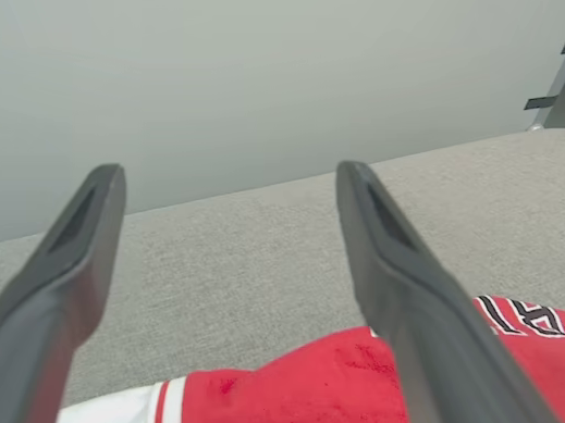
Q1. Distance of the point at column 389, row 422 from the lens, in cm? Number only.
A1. 26.2

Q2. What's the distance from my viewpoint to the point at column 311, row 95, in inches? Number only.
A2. 23.7

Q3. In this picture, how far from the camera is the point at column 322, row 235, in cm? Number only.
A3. 37.1

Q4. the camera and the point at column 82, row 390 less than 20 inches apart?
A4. yes

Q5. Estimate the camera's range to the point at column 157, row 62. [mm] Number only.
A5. 486

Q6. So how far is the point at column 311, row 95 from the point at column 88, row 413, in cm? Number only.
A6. 44.3

